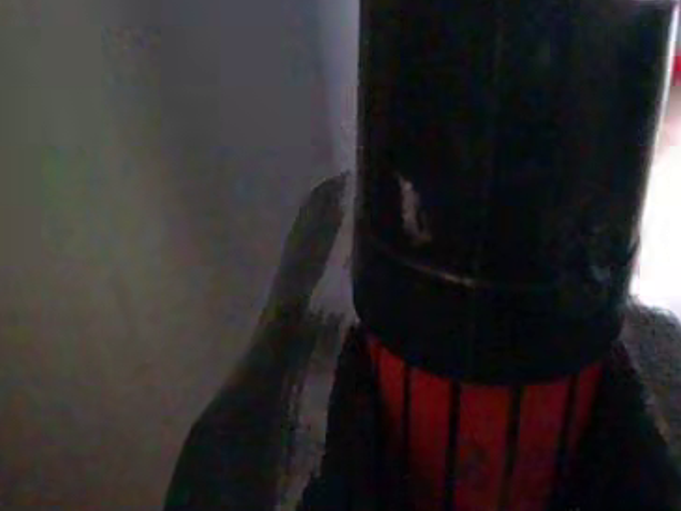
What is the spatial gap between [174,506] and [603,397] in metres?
0.038

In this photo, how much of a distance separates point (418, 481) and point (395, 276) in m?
0.021

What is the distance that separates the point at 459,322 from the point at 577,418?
0.016 meters

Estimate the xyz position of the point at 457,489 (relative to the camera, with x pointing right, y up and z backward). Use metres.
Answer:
(0.010, -0.021, -0.068)

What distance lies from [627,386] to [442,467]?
1.8 centimetres

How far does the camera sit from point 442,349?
0.201ft

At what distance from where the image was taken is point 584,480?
7.1cm

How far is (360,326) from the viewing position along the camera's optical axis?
0.068 metres

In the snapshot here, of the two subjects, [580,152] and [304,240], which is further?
[304,240]

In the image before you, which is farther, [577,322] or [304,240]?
[304,240]

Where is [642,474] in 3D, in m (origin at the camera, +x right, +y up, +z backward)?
(0.024, -0.018, -0.060)

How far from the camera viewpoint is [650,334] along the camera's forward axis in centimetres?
6.9

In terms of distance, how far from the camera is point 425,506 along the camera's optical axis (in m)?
0.071

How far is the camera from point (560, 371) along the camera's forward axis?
0.202 ft

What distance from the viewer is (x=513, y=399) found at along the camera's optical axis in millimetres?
62

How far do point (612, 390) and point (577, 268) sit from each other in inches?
0.64

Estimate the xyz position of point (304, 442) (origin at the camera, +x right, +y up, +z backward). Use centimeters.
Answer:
(-0.3, -1.4, -5.8)

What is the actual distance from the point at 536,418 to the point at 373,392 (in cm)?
1.4

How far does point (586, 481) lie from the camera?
0.233 ft

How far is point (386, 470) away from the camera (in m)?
0.071
